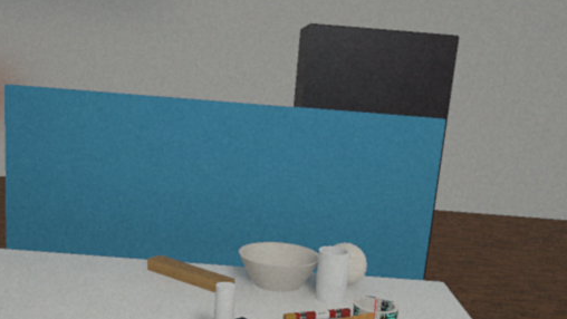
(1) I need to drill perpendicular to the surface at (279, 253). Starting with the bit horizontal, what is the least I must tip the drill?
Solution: About 28°.
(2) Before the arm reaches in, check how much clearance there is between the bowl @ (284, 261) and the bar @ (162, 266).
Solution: About 27 millimetres.
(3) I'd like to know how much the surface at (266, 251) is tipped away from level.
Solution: About 63°.
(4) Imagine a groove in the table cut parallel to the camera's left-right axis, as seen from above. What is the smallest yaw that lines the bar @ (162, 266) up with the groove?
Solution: About 33°.
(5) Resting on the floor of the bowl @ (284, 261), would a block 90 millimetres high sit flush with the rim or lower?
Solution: No.
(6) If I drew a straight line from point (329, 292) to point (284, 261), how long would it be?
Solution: About 130 millimetres.
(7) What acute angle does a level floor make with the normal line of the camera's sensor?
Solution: About 9°.
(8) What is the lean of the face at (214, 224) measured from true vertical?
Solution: About 0°.
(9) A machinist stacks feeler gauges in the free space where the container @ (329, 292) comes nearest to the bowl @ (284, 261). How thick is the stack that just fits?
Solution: About 6 millimetres.
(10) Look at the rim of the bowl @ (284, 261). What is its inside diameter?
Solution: About 115 millimetres.
